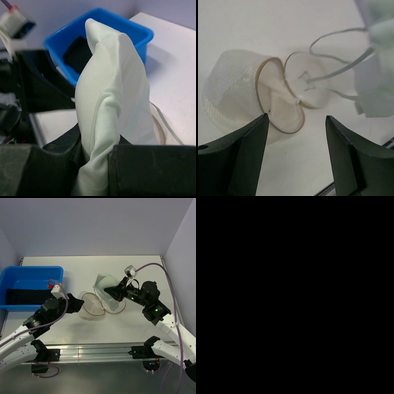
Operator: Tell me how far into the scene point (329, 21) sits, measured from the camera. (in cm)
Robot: I'd estimate 58.9 centimeters.
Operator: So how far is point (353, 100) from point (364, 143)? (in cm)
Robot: I get 46.8 centimeters.
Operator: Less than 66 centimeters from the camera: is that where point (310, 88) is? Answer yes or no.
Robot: Yes.
